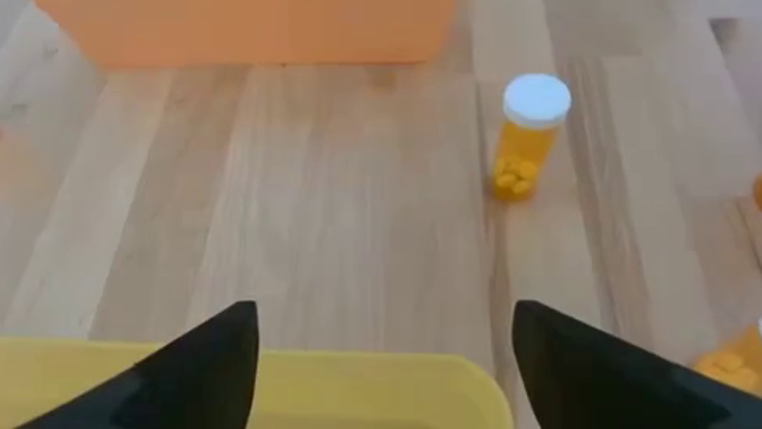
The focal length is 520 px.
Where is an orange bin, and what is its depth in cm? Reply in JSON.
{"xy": [227, 10], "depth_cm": 28.7}
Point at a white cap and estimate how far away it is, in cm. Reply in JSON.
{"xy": [537, 96], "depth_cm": 21.0}
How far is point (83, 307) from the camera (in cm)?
25.0
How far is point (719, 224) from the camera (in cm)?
23.9
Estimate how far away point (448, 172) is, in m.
0.270
